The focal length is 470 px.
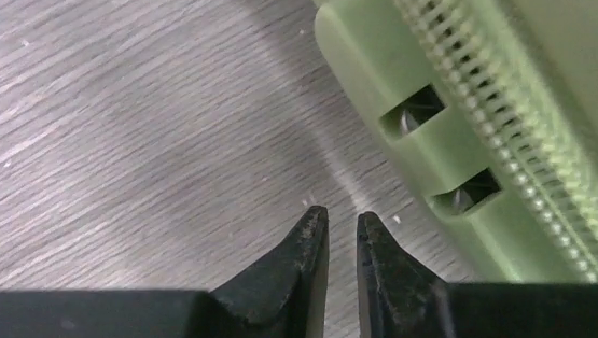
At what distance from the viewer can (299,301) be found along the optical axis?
8.5 centimetres

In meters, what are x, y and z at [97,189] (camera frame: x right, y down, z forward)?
(-0.070, 0.007, 0.171)

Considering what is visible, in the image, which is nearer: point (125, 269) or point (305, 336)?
point (305, 336)

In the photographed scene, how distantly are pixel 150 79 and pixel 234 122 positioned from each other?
34 mm

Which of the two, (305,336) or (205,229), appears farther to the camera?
(205,229)

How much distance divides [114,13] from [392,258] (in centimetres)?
13.7

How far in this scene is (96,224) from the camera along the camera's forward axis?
0.17 m

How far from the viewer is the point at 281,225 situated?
17.1 centimetres

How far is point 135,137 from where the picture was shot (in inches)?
6.78

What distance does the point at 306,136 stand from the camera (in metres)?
0.17

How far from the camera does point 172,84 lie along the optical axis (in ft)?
0.57

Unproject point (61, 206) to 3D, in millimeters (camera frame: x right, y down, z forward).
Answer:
(-82, 13, 171)

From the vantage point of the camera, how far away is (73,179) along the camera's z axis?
0.562 ft

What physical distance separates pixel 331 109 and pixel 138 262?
0.09 metres

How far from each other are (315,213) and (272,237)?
36 millimetres

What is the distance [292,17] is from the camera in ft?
0.57

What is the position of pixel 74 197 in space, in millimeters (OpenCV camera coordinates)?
(-78, 10, 171)

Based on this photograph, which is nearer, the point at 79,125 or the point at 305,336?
the point at 305,336

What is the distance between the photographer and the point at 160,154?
0.17 m

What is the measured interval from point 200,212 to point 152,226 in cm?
1.7

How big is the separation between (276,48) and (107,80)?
0.06 meters
